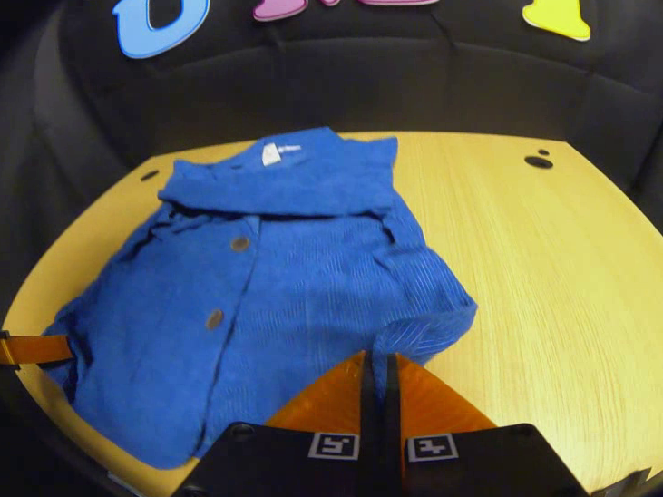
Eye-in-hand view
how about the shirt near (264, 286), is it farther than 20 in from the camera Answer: no
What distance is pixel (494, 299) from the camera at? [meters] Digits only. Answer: 0.216
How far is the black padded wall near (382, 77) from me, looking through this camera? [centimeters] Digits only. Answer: 44.9
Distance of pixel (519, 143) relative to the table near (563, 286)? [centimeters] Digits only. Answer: 41.3
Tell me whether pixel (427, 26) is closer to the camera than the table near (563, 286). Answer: no
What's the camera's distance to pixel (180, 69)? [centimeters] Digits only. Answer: 46.0
